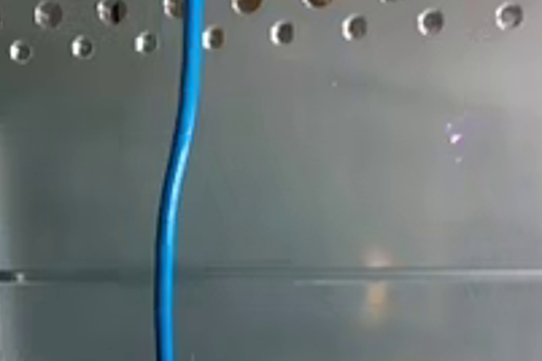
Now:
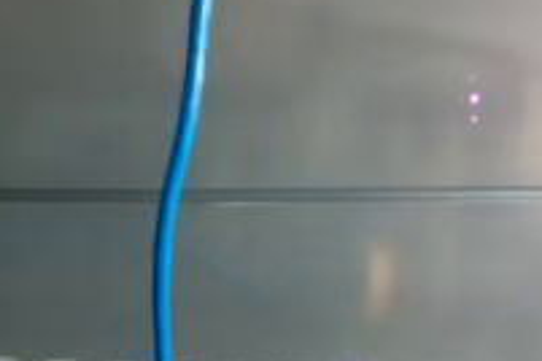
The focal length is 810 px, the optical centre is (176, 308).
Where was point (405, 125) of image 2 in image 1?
out of view
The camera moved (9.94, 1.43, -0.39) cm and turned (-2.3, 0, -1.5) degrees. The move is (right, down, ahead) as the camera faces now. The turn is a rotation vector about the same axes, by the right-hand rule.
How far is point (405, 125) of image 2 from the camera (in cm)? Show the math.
Same point in image 1: out of view, so can't triangulate
Depth by eye ≈ 21.5 cm
